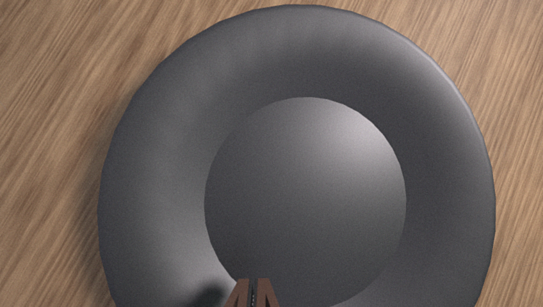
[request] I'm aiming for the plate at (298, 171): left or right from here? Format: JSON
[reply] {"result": "right"}
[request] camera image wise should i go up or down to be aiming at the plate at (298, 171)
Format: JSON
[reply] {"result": "up"}
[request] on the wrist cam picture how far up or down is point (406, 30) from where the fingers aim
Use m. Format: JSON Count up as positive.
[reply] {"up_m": 0.111}
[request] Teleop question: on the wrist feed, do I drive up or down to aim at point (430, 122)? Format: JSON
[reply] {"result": "up"}
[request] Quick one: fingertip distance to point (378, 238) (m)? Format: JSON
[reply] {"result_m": 0.076}
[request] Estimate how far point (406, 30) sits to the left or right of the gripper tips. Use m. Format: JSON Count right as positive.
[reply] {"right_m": 0.089}
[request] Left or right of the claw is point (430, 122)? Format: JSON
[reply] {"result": "right"}
